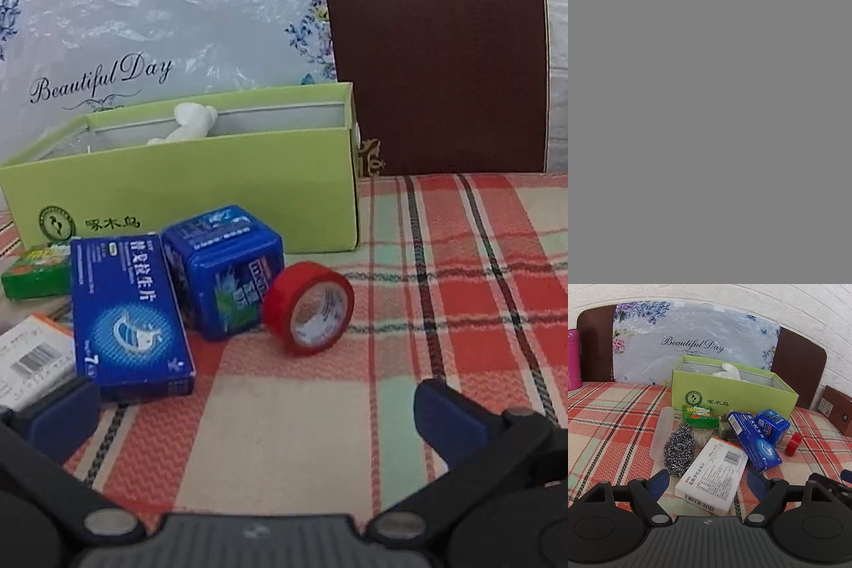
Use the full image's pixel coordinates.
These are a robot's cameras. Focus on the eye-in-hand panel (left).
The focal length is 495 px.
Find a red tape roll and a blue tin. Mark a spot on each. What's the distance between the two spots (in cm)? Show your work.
Red tape roll: at (310, 306), depth ≈ 24.3 cm
Blue tin: at (227, 276), depth ≈ 25.5 cm
Difference across the image ≈ 4.4 cm
Depth difference = 25.5 − 24.3 = 1.2 cm
Distance = √(difference across the image² + depth difference²) = √(4.4² + 1.2²) = 4.6 cm
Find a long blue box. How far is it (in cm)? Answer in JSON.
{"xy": [128, 316], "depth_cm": 23.9}
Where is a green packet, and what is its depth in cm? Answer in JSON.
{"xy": [35, 273], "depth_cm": 30.9}
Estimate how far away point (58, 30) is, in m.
0.442
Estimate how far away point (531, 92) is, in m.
0.393
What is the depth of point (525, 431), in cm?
7.8
